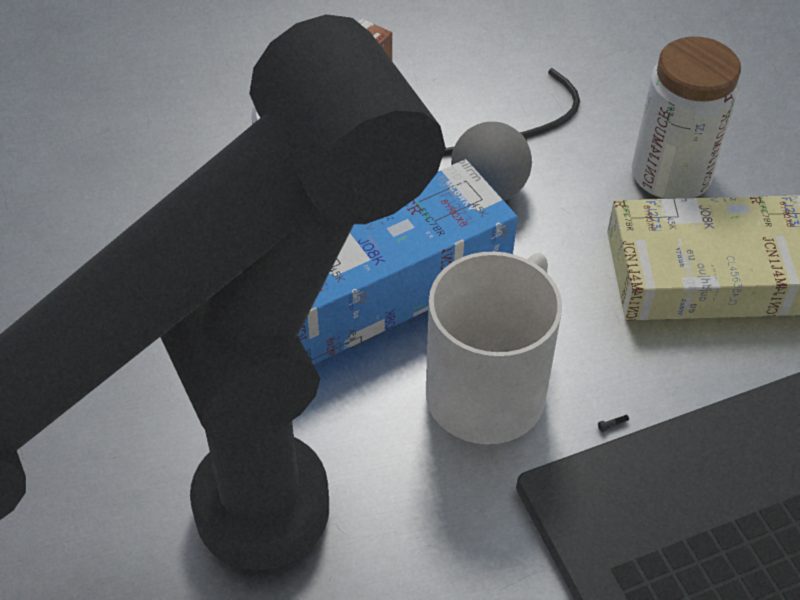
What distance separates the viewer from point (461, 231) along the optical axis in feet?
2.98

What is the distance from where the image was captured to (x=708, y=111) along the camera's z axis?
933mm

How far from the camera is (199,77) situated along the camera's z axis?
111.0 centimetres

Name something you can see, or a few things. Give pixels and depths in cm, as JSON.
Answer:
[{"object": "bolt", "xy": [612, 422], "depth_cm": 87.3}, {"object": "mug", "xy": [491, 321], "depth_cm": 89.5}]

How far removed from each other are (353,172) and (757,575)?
0.42 m

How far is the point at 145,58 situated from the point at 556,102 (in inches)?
15.05

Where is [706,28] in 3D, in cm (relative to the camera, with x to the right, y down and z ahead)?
(29.3, -26.0, 115.9)

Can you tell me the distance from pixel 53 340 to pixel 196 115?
0.50m

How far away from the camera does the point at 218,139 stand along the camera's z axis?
1.06 metres

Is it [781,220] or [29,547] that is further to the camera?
[781,220]

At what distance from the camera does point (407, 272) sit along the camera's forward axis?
89.1 cm

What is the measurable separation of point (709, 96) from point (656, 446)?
0.898 ft

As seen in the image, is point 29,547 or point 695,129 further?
point 695,129

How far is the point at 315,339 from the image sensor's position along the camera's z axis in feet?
2.91

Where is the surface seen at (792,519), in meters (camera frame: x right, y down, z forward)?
(0.266, 0.148, 0.819)

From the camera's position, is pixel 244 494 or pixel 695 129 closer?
pixel 244 494

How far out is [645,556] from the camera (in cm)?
80.0

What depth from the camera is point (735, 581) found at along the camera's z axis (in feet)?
2.59
